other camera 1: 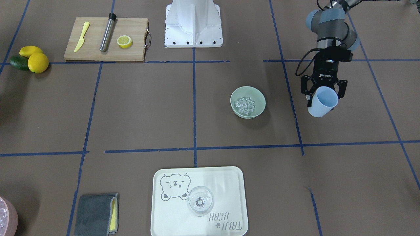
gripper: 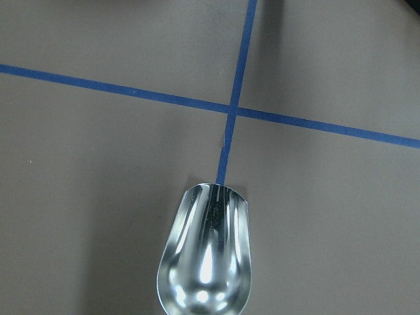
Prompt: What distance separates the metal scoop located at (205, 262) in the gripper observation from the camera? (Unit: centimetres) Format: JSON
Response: {"result_cm": 31.9}

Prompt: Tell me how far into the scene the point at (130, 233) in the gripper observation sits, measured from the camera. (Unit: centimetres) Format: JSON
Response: {"result_cm": 34.6}

